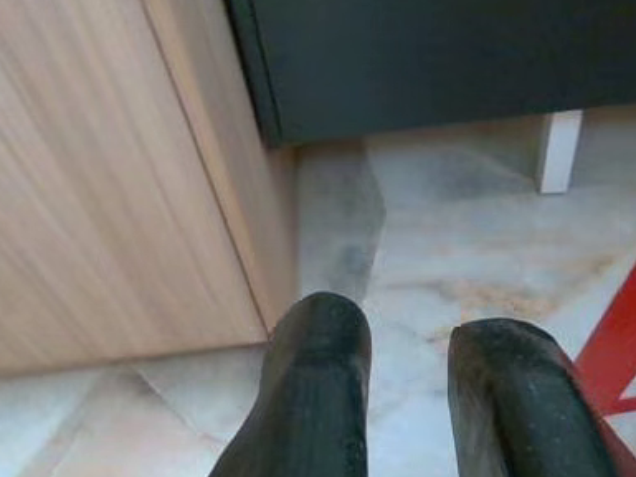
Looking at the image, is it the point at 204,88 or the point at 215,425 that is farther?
the point at 215,425

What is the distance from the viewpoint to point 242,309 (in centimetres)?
68.3

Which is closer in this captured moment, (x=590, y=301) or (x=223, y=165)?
(x=223, y=165)

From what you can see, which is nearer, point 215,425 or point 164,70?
point 164,70

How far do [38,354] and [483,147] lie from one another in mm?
664

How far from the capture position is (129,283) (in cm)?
64.5

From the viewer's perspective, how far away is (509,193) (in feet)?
3.076

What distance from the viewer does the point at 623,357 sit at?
39.3cm

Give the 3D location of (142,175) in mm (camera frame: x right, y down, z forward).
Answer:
(-137, -48, 544)

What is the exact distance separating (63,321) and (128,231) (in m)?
0.162

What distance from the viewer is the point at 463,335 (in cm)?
8.9

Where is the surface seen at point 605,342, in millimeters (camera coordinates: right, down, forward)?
(186, 67, 419)

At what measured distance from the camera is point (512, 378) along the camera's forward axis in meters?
0.071

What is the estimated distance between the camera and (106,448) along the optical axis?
0.767 m

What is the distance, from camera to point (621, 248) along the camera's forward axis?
2.779 feet

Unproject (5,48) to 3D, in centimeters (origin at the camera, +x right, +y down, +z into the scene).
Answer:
(-20.1, -12.2, 46.0)

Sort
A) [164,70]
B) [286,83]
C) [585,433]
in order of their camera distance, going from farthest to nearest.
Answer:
[286,83] > [164,70] > [585,433]

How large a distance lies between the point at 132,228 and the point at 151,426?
11.69 inches

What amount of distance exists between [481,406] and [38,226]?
57.1 centimetres

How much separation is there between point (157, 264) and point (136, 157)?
0.130 m

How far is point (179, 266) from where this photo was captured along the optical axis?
628 mm

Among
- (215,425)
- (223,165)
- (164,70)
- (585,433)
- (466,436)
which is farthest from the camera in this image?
(215,425)

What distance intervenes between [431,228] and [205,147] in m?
0.463
